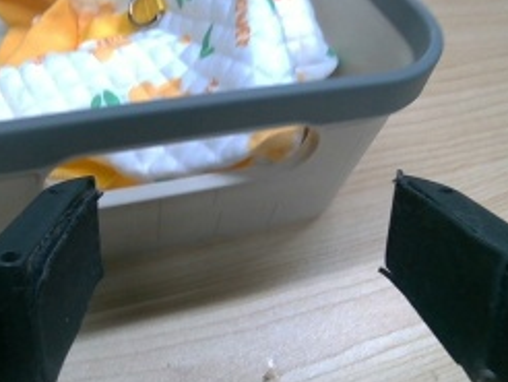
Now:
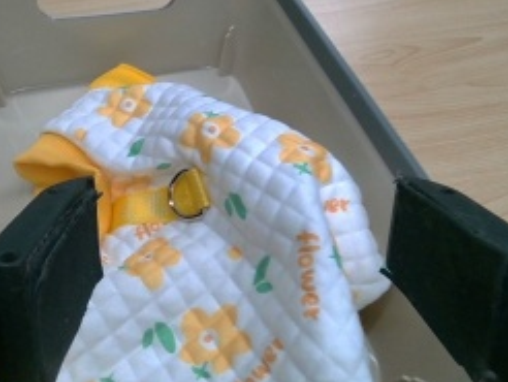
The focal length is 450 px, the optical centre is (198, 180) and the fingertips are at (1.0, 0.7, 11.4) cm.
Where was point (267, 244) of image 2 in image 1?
[210, 13]
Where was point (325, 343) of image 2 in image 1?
[252, 60]
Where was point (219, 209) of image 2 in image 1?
[173, 9]
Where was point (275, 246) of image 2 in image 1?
[217, 12]
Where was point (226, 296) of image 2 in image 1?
[173, 71]
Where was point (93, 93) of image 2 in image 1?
out of view
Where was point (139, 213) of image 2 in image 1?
[101, 31]
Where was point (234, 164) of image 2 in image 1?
out of view
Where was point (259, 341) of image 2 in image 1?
[198, 91]
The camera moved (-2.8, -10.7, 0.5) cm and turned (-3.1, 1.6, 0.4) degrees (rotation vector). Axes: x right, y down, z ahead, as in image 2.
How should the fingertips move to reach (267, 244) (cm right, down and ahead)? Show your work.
Same point in image 1: (210, 13)
Lens distortion: small
Corrected for the turn = (210, 13) rotated by (3.1, -1.6, -0.4) degrees = (196, -15)
Parallax in y = -15 - 244 = -259 px
Pixels from centre = -15 - 180 = -195 px
Depth = (focal length * move down - pixels from centre * move ahead) / parallax = (450 * (-10.7) - (-195) * 0.5) / (-259) = (-4815 - (-97.5)) / (-259) = -4717.5 / (-259) = 18.2 cm
Right of the camera = (x - centre x) * depth / focal length = (267 - 198) * 18.2 / 450 = 2.8 cm
Down from the camera = (y - centre y) * depth / focal length = (244 - 180) * 18.2 / 450 = 2.6 cm
Offset = (right, down, depth) - fingertips = (2.8, 2.6, 18.2) - (1.0, 0.7, 11.4) = (1.8, 1.9, 6.8) cm
Would closing now pinch that exact spot? no
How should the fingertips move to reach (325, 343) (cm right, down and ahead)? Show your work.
Same point in image 1: (252, 60)
Lens distortion: small
Corrected for the turn = (252, 60) rotated by (3.1, -1.6, -0.4) degrees = (239, 34)
Parallax in y = 34 - 343 = -309 px
Pixels from centre = 34 - 180 = -146 px
Depth = (focal length * move down - pixels from centre * move ahead) / parallax = (450 * (-10.7) - (-146) * 0.5) / (-309) = (-4815 - (-73)) / (-309) = -4742 / (-309) = 15.3 cm
Right of the camera = (x - centre x) * depth / focal length = (325 - 198) * 15.3 / 450 = 4.3 cm
Down from the camera = (y - centre y) * depth / focal length = (343 - 180) * 15.3 / 450 = 5.5 cm
Offset = (right, down, depth) - fingertips = (4.3, 5.5, 15.3) - (1.0, 0.7, 11.4) = (3.3, 4.8, 3.9) cm
Would closing now pinch that exact spot? no
